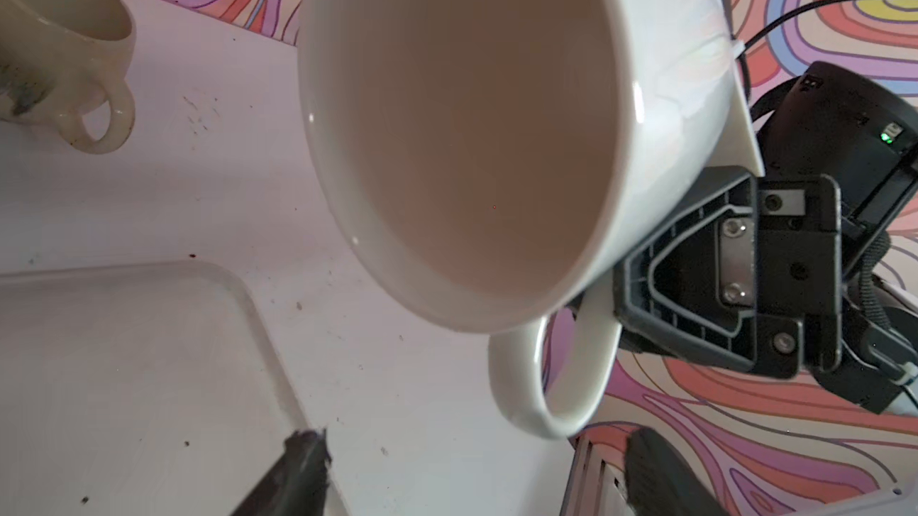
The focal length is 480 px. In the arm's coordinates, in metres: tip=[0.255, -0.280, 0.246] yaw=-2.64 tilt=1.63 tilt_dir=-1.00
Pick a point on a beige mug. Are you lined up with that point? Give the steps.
Beige mug: pixel (45, 25)
Going straight down, the gripper lands: below the image
Offset right in the image ≈ -0.213 m
Offset up in the image ≈ 0.223 m
Image right, in the arm's axes = (cos(yaw), sin(yaw)) = (cos(-2.64), sin(-2.64)) = (-0.877, -0.481)
Image up, in the arm's axes = (-sin(yaw), cos(yaw)) = (0.481, -0.877)
Move = offset right × image right + offset up × image up = -0.213 × (-0.877, -0.481) + 0.223 × (0.481, -0.877) = (0.294, -0.093) m
Target = tip + move = (0.255, -0.280) + (0.294, -0.093) = (0.549, -0.373) m
Distance to move = √(0.294² + (-0.093)²) = 0.308 m
Lined up (within 0.02 m)? 0.308 ≥ 0.02, so no
